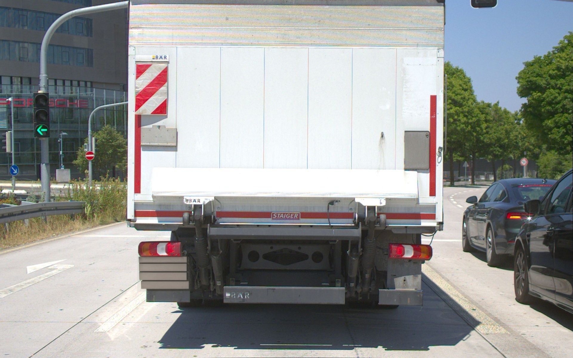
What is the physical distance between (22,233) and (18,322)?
10.8 m

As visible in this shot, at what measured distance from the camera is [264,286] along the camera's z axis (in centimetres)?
844

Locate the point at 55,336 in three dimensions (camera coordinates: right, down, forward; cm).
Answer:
(-207, 144, 921)

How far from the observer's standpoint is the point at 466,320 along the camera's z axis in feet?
33.9

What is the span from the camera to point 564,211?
35.4 feet

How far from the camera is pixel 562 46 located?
74.0 m

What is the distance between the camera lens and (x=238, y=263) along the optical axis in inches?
334

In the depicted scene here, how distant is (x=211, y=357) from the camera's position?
8166mm

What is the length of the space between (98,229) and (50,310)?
44.1ft

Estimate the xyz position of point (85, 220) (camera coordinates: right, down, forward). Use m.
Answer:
(-4.85, 1.08, 24.86)

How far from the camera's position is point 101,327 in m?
9.76

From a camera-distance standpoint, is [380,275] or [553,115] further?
[553,115]

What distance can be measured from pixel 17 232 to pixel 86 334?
11.6m

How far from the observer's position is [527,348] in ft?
29.0

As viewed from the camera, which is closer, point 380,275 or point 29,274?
point 380,275

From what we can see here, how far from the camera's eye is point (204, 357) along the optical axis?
8.20 m

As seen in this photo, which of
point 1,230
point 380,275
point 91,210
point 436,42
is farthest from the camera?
point 91,210

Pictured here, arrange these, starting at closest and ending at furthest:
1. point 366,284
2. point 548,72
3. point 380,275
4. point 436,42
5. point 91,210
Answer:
point 436,42, point 366,284, point 380,275, point 91,210, point 548,72

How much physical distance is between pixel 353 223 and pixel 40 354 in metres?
2.78

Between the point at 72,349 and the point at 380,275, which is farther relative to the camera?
the point at 380,275

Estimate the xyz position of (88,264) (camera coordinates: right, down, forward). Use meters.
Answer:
(-3.04, 1.37, 15.85)

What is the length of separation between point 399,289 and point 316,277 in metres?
0.84

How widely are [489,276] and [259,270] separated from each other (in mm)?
6912
